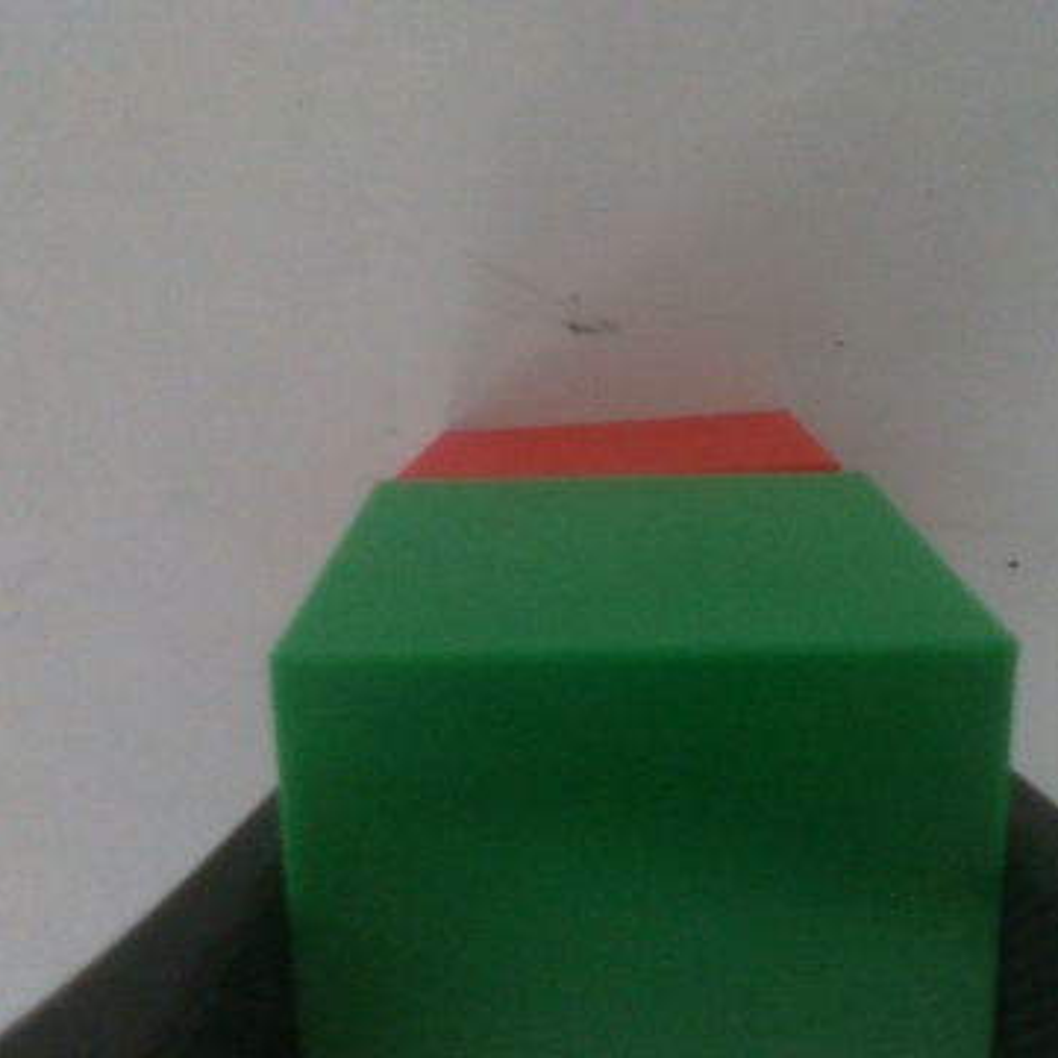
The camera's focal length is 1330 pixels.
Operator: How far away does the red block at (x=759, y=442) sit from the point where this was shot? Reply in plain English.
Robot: I'd say 176 mm.
